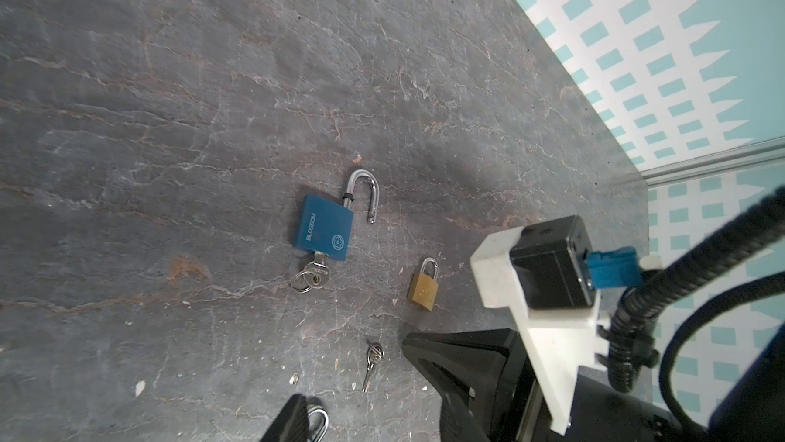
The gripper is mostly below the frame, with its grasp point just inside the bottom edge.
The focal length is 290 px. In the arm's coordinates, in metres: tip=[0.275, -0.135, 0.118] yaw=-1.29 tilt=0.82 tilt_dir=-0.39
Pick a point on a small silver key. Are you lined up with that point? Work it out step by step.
Small silver key: at (376, 350)
Where the gripper would land if lowered vertically: (269, 353)
Offset right in the picture ~ 0.082 m
Offset up in the picture ~ -0.007 m
Picture right, in the arm's axes = (cos(yaw), sin(yaw)) = (cos(-1.29), sin(-1.29)) = (0.277, -0.961)
Picture up, in the arm's axes = (-sin(yaw), cos(yaw)) = (0.961, 0.277)
Move = offset right * picture right + offset up * picture up = 0.082 * (0.277, -0.961) + (-0.007) * (0.961, 0.277) = (0.016, -0.081) m
Target = tip + move = (0.275, -0.135) + (0.016, -0.081) = (0.291, -0.216) m
Distance to move = sqrt(0.016**2 + (-0.081)**2) = 0.083 m
Lined up (within 0.02 m)? 0.083 >= 0.02, so no
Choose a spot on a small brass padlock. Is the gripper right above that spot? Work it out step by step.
Small brass padlock: at (423, 291)
Where the gripper would land if lowered vertically: (269, 353)
Offset right in the picture ~ 0.123 m
Offset up in the picture ~ 0.036 m
Picture right, in the arm's axes = (cos(yaw), sin(yaw)) = (cos(-1.29), sin(-1.29)) = (0.277, -0.961)
Picture up, in the arm's axes = (-sin(yaw), cos(yaw)) = (0.961, 0.277)
Move = offset right * picture right + offset up * picture up = 0.123 * (0.277, -0.961) + 0.036 * (0.961, 0.277) = (0.069, -0.108) m
Target = tip + move = (0.275, -0.135) + (0.069, -0.108) = (0.344, -0.243) m
Distance to move = sqrt(0.069**2 + (-0.108)**2) = 0.128 m
Lined up (within 0.02 m)? 0.128 >= 0.02, so no
